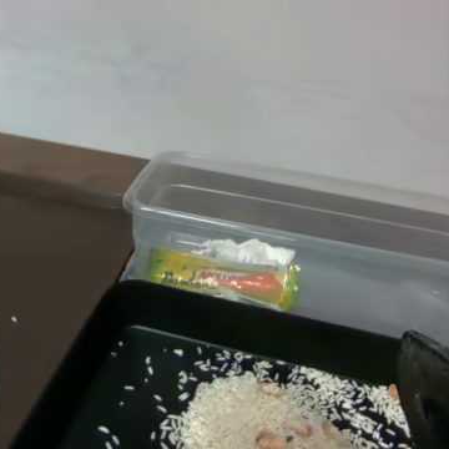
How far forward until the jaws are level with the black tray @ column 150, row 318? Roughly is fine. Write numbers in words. one hundred eighty-nine millimetres
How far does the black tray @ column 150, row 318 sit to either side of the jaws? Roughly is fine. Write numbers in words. thirty-one millimetres to the left
